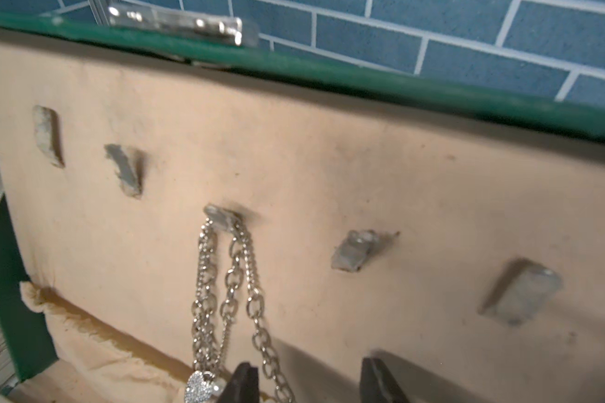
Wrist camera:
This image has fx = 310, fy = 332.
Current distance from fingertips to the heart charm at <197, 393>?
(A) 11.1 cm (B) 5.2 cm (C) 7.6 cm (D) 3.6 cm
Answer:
(B) 5.2 cm
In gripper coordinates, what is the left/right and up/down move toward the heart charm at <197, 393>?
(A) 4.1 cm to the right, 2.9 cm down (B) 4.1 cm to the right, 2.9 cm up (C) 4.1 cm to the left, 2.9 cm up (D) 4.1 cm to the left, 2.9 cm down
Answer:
(D) 4.1 cm to the left, 2.9 cm down
